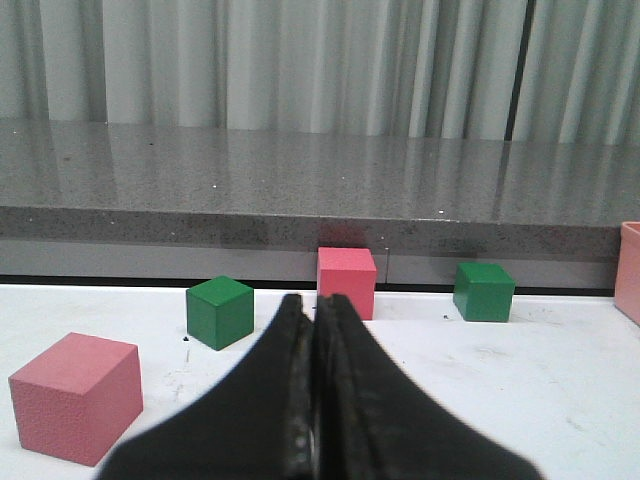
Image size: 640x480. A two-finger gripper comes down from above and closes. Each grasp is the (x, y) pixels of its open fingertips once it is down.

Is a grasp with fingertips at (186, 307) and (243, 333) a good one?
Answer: Yes

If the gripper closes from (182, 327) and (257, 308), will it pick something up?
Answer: Yes

